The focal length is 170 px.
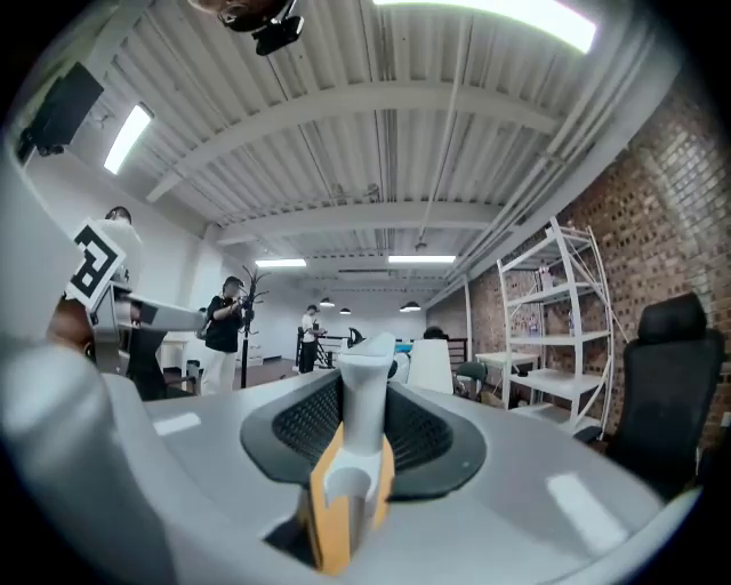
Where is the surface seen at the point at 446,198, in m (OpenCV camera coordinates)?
(1.102, -1.275, 2.134)

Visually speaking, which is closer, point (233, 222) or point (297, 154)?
point (297, 154)

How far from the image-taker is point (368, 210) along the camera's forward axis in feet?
7.55

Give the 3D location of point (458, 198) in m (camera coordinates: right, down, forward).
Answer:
(1.282, -1.278, 2.096)

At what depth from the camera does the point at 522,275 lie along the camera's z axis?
6.575 feet

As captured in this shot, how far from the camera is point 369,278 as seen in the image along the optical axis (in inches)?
178.58

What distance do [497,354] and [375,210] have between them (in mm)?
2842

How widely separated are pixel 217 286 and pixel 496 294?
5.36 metres

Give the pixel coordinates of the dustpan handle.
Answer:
(363, 399)

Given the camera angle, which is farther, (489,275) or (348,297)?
(348,297)

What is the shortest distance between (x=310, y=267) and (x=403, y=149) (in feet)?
12.45

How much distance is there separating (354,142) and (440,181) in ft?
3.71

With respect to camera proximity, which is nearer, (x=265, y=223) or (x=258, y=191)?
(x=258, y=191)

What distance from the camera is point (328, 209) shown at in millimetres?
2403

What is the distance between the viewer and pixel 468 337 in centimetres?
346.0

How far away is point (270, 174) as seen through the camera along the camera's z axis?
175.0 centimetres

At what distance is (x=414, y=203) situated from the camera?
2.24 metres

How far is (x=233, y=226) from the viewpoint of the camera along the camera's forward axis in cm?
267.5
